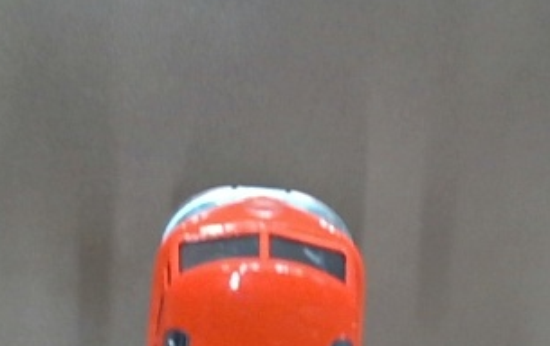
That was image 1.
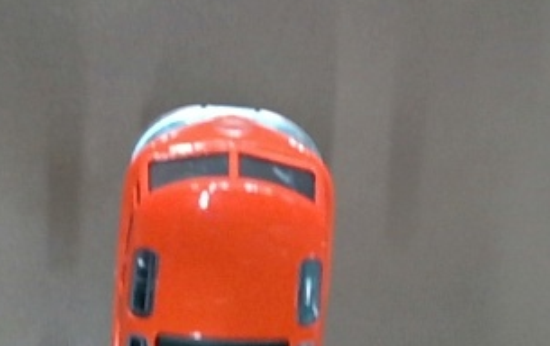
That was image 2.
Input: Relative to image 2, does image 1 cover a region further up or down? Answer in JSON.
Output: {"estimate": "up"}
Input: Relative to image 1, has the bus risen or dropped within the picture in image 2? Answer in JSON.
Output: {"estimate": "risen"}
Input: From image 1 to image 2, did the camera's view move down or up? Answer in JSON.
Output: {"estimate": "down"}
